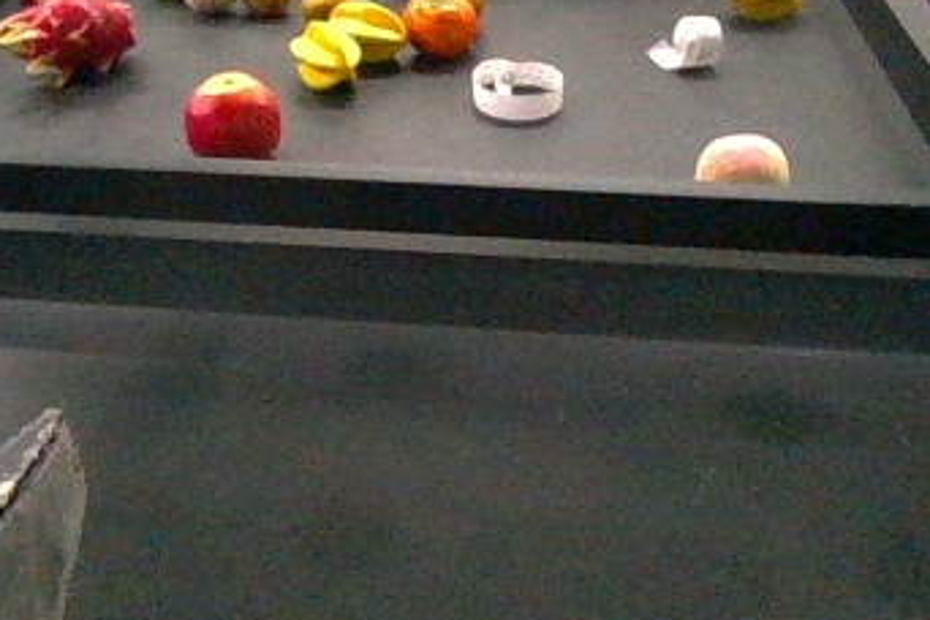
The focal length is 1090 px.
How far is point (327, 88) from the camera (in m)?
1.213
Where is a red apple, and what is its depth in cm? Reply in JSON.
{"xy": [232, 115], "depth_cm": 103.6}
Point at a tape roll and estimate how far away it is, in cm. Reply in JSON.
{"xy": [509, 88], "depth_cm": 117.4}
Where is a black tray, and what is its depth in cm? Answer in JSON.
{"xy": [479, 534], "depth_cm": 65.7}
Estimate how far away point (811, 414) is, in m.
0.736
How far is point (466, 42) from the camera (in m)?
1.283
